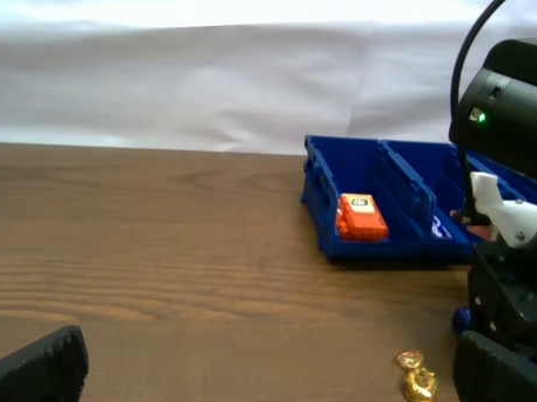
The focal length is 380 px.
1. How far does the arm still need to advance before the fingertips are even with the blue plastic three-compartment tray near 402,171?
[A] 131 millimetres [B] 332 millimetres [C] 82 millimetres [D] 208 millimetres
[B] 332 millimetres
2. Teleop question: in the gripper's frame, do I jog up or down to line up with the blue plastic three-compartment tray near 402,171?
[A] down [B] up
[A] down
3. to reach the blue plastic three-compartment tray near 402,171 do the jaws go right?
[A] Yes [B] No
[A] Yes
